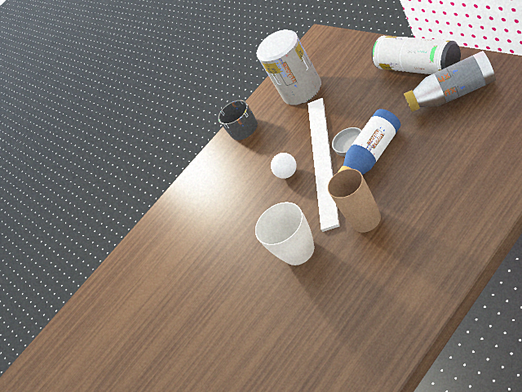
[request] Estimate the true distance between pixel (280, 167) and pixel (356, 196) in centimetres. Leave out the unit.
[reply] 19.5
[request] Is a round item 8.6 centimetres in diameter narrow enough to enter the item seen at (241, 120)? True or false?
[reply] False.
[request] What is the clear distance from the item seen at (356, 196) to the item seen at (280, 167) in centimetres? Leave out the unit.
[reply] 13.6
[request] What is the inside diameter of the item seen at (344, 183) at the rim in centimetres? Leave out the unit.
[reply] 4.7
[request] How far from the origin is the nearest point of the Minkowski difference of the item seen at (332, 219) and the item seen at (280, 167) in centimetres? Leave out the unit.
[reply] 2.8
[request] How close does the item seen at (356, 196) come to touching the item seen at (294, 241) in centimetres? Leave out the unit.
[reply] 4.5
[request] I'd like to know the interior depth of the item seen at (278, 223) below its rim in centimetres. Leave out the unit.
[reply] 6.3
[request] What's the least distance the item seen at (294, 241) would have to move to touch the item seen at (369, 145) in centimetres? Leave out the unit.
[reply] 8.7
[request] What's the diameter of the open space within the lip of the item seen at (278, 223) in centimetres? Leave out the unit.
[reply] 6.8
